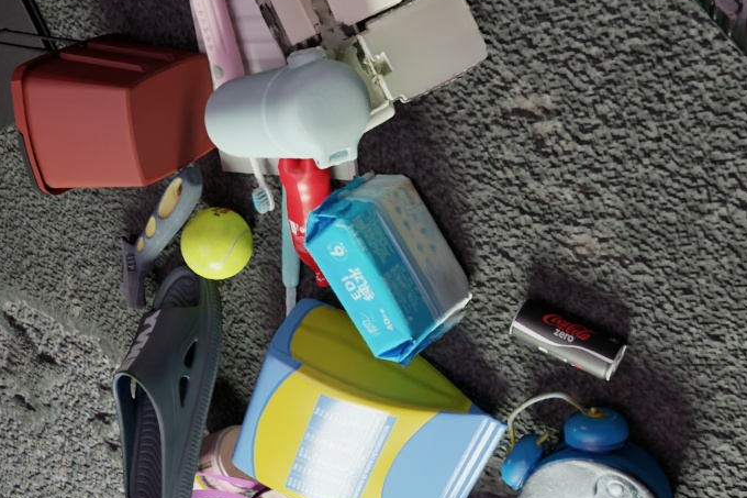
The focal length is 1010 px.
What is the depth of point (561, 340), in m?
0.747
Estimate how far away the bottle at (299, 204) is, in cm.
84.4
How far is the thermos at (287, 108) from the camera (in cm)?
73.3
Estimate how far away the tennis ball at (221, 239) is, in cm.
91.3
